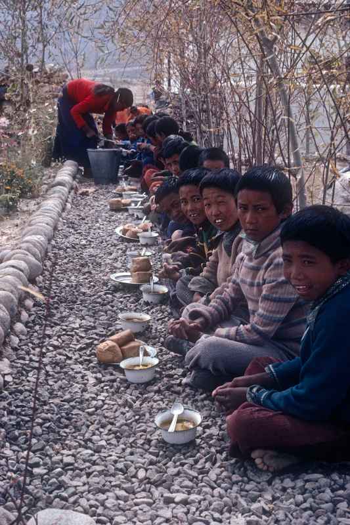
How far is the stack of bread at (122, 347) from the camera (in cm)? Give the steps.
Endpoints: (96, 358), (141, 340)
Real size ≈ 24.6 cm
Size in pixels = √((141 - 96)² + (358 - 340)²) = 48 px
Focal length ≈ 620 px
Distance = focal length · real size / size in pixels = 620 · 24.6 / 48 = 317.8 cm
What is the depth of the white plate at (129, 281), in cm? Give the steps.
Endpoints: (109, 275), (157, 281)
Real size ≈ 34.1 cm
Size in pixels = √((157 - 109)² + (281 - 275)²) = 48 px
Distance = focal length · real size / size in pixels = 620 · 34.1 / 48 = 440.5 cm
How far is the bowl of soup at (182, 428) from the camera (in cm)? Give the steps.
Endpoints: (154, 422), (201, 422)
Real size ≈ 18.9 cm
Size in pixels = 201 - 154 = 47 px
Distance = focal length · real size / size in pixels = 620 · 18.9 / 47 = 249.3 cm
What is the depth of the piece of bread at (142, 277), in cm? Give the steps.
Endpoints: (131, 275), (152, 275)
Real size ≈ 14.5 cm
Size in pixels = 152 - 131 = 21 px
Distance = focal length · real size / size in pixels = 620 · 14.5 / 21 = 428.1 cm
